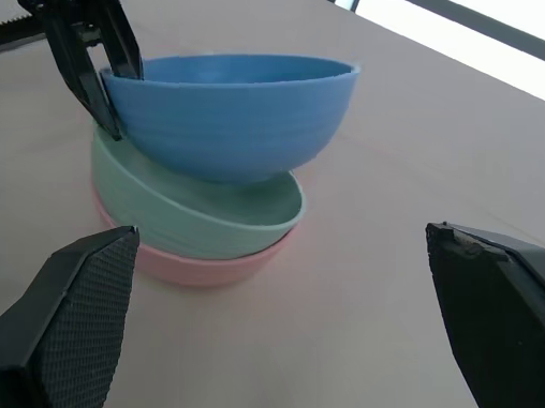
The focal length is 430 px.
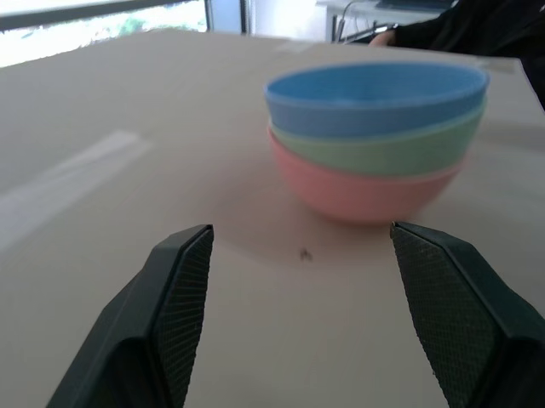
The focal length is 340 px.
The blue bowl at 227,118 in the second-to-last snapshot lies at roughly 18.9 cm from the camera.
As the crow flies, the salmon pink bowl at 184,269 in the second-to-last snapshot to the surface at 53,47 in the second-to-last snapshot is 13.3 cm.
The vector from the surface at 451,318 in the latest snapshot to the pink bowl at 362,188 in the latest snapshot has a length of 13.7 cm.
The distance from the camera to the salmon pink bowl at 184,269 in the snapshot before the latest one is 22.4 cm.
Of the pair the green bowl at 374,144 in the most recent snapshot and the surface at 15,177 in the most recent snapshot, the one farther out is the surface at 15,177 in the most recent snapshot.
